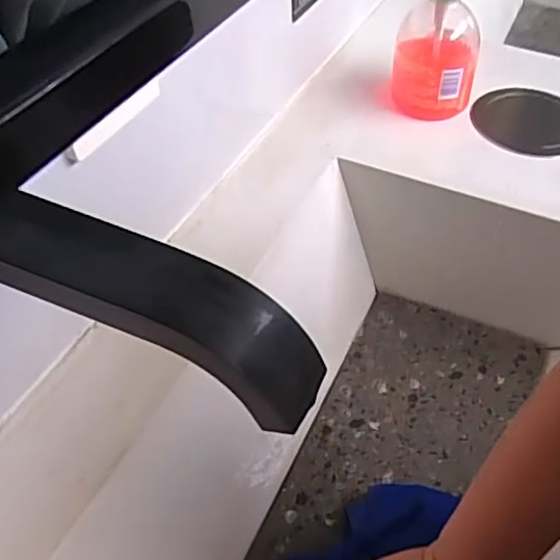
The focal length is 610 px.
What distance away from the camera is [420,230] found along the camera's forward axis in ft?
1.977

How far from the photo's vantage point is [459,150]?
1.951ft

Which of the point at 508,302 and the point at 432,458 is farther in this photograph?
the point at 508,302

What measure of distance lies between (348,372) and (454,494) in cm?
16.1

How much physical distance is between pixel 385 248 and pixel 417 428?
19.4cm

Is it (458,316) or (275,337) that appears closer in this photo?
(275,337)

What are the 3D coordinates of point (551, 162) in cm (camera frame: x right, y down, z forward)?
(27.0, -11.7, 57.0)

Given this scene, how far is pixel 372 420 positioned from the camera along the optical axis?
1.891 ft

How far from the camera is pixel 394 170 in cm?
57.0

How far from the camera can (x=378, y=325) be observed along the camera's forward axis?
2.141 feet

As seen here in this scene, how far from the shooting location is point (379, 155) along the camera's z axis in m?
0.587

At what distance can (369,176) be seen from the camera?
583 mm

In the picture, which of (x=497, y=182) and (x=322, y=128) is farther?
(x=322, y=128)

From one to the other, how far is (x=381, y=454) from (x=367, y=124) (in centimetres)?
33.0

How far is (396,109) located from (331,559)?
17.48 inches

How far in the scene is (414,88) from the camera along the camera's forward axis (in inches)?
23.72

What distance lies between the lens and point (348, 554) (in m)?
0.465

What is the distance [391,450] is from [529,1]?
3.249 feet

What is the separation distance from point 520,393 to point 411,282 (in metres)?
0.166

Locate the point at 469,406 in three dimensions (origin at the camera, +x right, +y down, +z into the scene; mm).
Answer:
(189, 126, 578)

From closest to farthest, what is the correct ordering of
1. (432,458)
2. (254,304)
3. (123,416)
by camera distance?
(254,304)
(123,416)
(432,458)

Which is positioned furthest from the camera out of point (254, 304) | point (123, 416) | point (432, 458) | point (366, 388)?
point (366, 388)

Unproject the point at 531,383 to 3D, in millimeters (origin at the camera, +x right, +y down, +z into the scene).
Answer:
(259, 107, 590)
